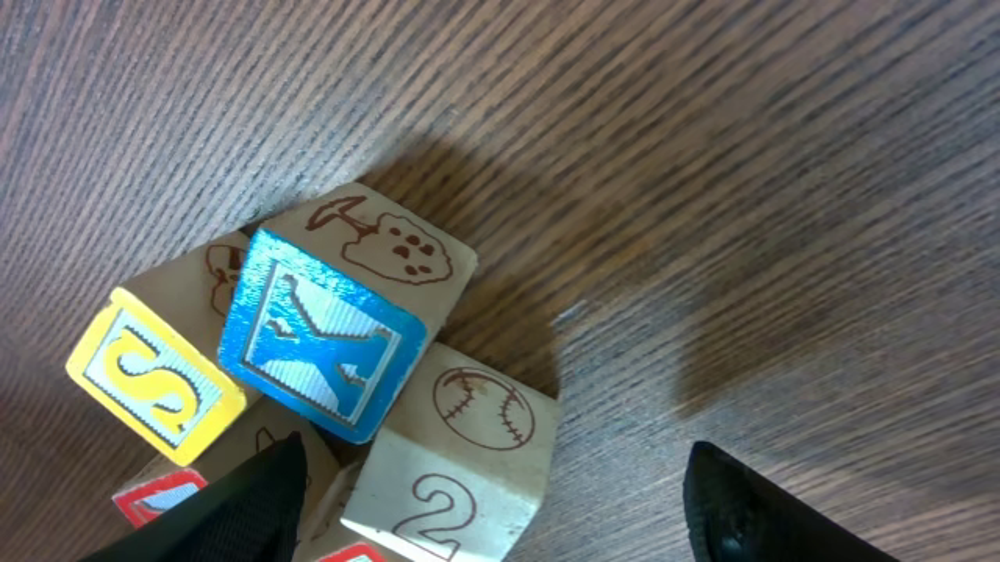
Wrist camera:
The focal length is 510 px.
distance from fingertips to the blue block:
4cm
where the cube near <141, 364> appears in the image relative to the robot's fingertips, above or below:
above
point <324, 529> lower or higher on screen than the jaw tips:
lower
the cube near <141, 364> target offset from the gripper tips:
left: 6cm, up: 2cm, forward: 0cm
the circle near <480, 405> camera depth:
10cm
